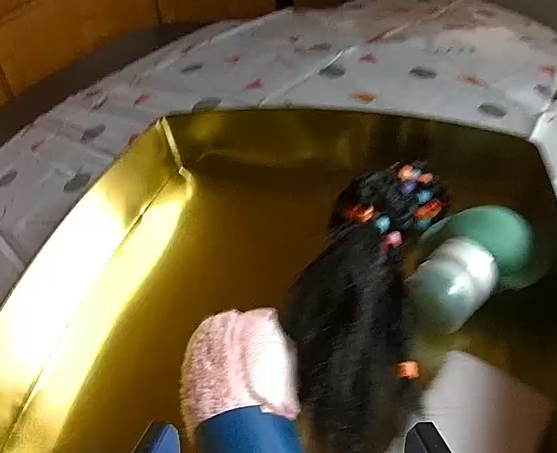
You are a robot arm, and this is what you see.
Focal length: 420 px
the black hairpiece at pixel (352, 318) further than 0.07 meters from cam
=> Yep.
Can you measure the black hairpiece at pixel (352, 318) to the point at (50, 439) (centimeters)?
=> 17.2
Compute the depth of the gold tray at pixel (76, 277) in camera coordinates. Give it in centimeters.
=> 24.4
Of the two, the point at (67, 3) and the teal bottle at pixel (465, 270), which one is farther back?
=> point at (67, 3)
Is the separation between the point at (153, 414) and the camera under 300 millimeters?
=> Yep.
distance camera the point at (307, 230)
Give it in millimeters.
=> 264
